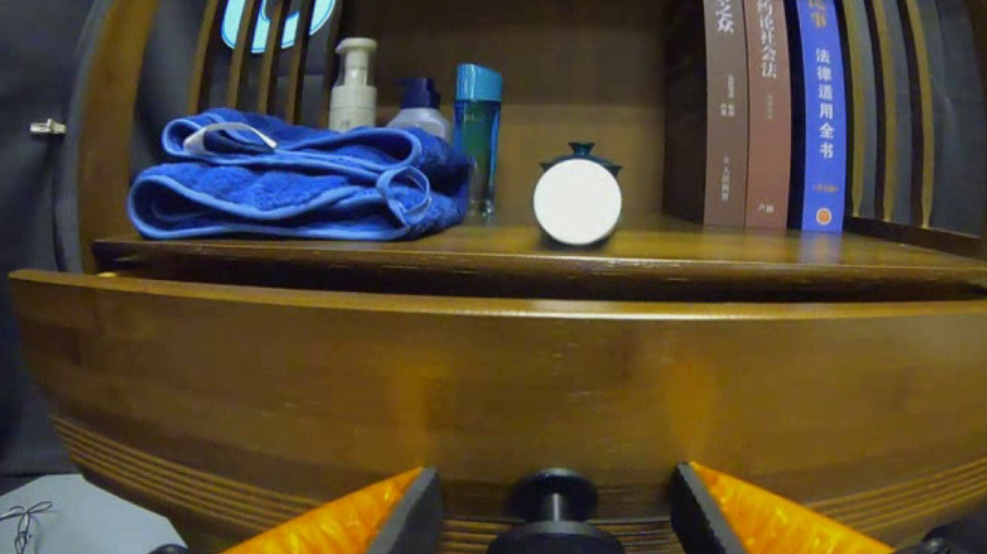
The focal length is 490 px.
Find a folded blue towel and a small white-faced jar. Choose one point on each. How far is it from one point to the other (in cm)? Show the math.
Folded blue towel: at (295, 180), depth ≈ 20.7 cm
Small white-faced jar: at (577, 198), depth ≈ 20.4 cm
Offset across the image ≈ 13.5 cm
Depth offset = 20.7 - 20.4 = 0.3 cm
Straight-line distance = √(offset across the image² + depth offset²) = √(13.5² + 0.3²) = 13.5 cm
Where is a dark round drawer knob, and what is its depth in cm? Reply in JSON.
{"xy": [554, 547], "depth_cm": 11.2}
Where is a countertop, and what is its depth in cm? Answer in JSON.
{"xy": [685, 258], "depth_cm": 18.7}
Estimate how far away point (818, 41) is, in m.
0.325
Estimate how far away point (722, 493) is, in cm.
12.4
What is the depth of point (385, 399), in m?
0.137
